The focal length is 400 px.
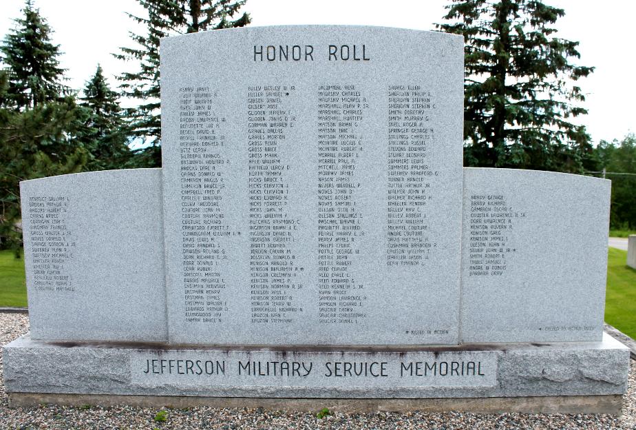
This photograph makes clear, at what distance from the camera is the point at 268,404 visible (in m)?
4.46

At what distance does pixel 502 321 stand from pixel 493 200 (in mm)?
1402

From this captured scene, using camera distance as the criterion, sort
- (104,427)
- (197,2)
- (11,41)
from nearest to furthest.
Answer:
(104,427)
(197,2)
(11,41)

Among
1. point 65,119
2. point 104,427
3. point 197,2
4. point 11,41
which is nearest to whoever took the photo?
point 104,427

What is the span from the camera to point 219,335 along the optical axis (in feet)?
15.2

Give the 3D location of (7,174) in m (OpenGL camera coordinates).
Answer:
(-6.40, 0.83, -8.26)

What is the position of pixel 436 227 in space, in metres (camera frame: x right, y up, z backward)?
(1.32, -0.13, -4.48)

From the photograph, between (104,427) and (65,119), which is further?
(65,119)

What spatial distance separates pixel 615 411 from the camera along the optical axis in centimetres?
440

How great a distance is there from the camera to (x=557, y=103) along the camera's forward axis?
1684 centimetres

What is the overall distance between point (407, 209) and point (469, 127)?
536 inches

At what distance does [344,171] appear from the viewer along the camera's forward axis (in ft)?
14.6

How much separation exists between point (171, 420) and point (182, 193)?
2.44m

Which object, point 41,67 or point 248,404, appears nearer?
point 248,404

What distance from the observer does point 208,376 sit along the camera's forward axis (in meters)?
4.46

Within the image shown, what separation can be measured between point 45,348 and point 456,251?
15.6ft

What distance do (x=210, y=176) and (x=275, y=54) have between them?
1.54m

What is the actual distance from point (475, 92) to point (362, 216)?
13888mm

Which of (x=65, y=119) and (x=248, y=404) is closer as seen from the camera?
(x=248, y=404)

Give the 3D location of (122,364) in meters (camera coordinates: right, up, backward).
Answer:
(-2.19, -1.67, -4.48)

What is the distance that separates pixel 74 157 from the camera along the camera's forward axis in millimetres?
8570

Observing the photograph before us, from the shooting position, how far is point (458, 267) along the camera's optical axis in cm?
450

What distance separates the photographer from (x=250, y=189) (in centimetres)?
448
